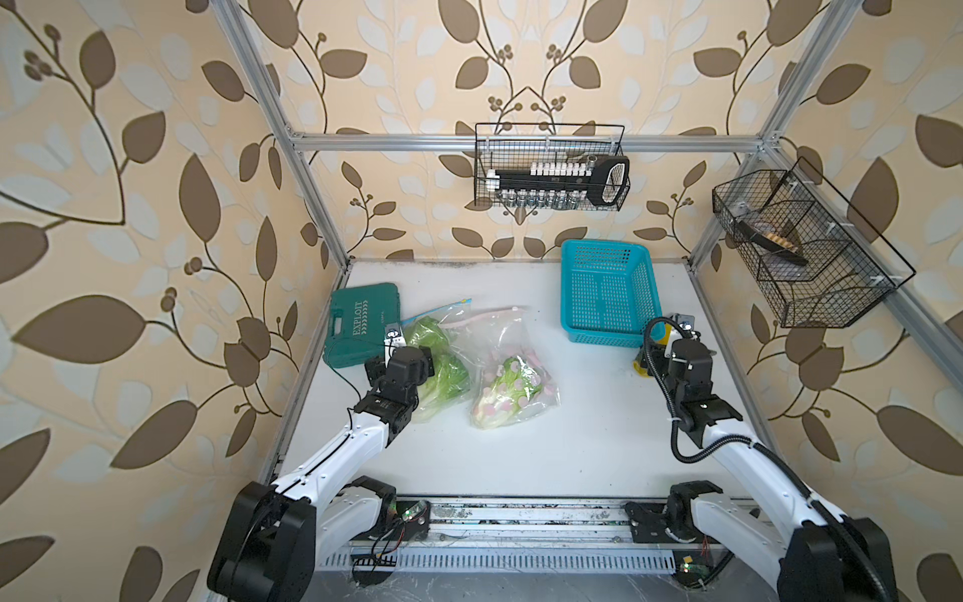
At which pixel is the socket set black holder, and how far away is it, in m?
(603, 179), 0.849 m
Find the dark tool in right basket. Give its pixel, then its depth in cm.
(744, 229), 77.3 cm
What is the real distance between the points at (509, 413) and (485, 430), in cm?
7.2
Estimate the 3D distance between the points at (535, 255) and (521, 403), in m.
0.573
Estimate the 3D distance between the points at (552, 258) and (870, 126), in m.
0.775
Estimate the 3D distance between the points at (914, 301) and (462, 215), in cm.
97.3
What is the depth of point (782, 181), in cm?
84.2
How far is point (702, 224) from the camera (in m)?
1.141
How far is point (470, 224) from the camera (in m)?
1.139
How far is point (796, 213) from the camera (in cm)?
80.2
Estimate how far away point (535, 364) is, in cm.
89.1
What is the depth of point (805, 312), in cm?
64.8
